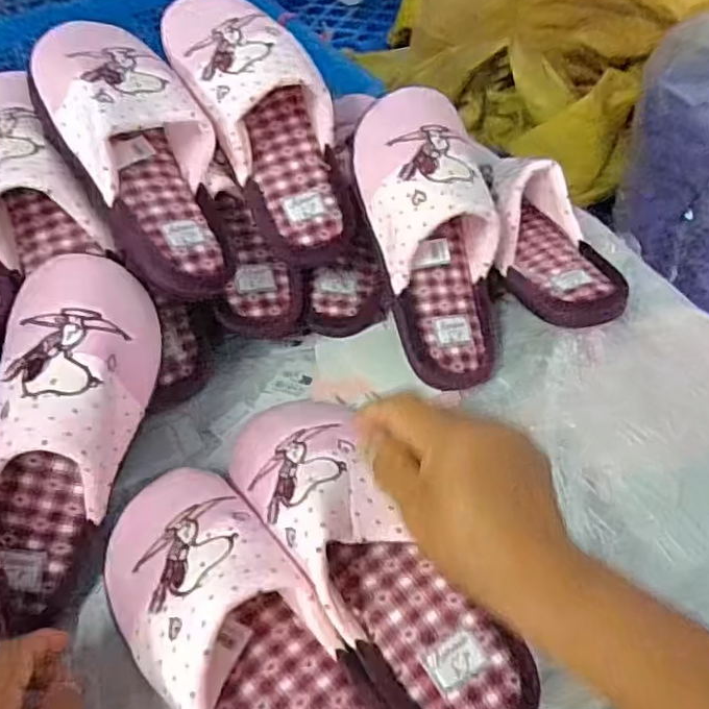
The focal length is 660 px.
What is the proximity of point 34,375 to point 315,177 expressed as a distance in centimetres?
27.4

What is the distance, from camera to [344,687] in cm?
37.3

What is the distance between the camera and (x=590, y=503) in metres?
0.453

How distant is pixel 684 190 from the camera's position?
95.1 cm

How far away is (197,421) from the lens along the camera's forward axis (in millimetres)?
551

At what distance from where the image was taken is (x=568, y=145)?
3.692ft

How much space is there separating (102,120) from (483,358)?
0.343m

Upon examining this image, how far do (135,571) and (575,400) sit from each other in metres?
0.331

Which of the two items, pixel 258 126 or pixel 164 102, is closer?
pixel 164 102

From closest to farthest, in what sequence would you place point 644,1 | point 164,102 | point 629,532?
point 629,532, point 164,102, point 644,1

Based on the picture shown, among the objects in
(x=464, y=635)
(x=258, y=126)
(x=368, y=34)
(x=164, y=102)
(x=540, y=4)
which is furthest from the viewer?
(x=368, y=34)

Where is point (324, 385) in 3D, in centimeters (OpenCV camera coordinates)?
(-2.6, 2.6, 56.2)

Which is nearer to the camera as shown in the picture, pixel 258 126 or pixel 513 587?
pixel 513 587

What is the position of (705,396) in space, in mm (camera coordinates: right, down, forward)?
(256, 31, 482)

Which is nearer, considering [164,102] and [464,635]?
[464,635]

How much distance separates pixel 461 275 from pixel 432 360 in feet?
0.277

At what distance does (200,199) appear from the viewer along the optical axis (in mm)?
531

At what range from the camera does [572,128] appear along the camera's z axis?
1112 mm

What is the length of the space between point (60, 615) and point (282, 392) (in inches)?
9.12

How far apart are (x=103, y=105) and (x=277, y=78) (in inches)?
5.15

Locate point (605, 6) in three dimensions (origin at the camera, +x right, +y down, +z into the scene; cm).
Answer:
(45.7, -63.4, 119.8)

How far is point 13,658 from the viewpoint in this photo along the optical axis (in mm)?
344

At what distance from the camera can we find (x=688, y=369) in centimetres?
50.2
